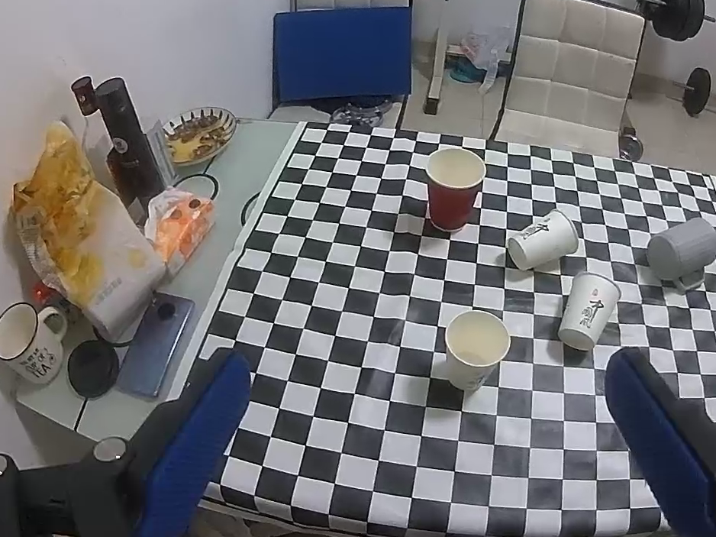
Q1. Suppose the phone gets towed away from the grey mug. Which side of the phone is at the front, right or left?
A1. left

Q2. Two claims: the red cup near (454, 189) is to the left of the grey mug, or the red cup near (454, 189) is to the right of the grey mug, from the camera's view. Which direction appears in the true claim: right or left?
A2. left

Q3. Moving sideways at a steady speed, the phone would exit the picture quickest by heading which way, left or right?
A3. left

